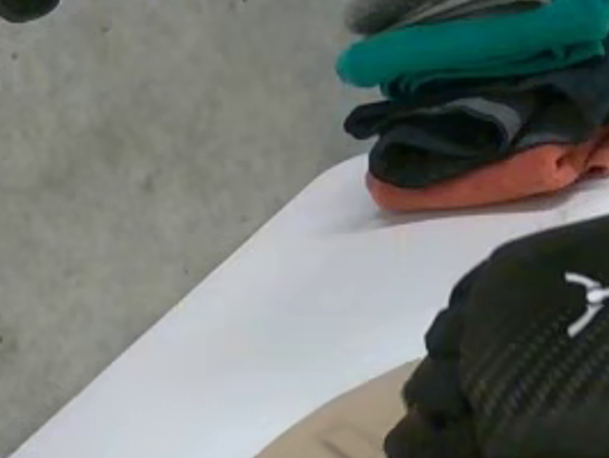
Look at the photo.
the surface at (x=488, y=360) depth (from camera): 24 cm.
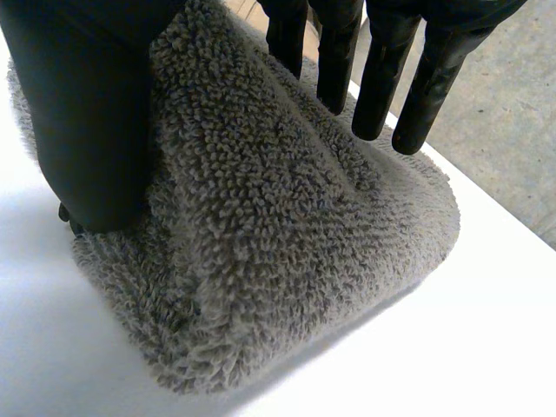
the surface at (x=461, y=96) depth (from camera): 64 cm.
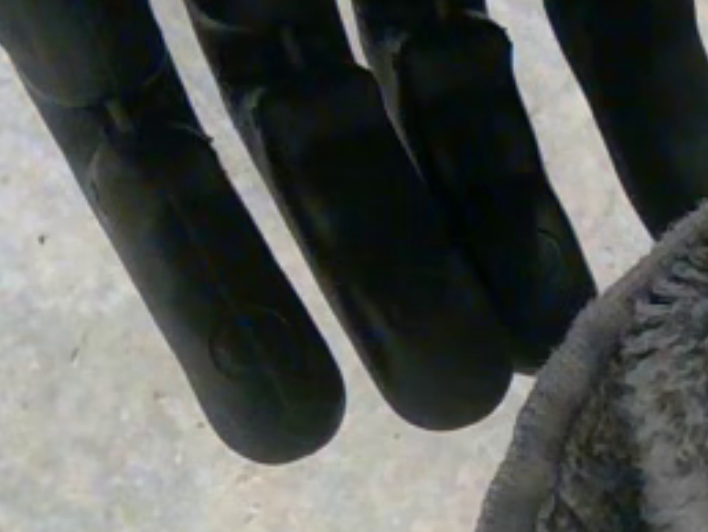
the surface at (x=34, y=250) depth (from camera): 66 cm.
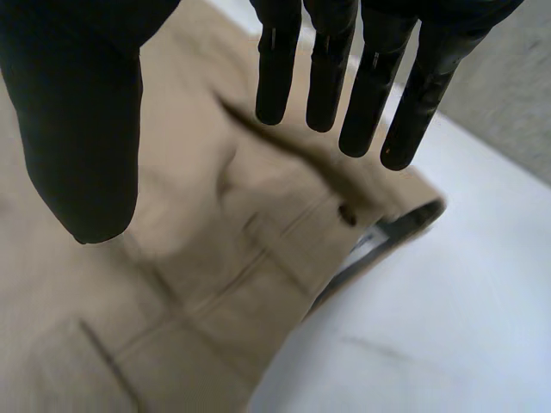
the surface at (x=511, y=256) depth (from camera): 32 cm.
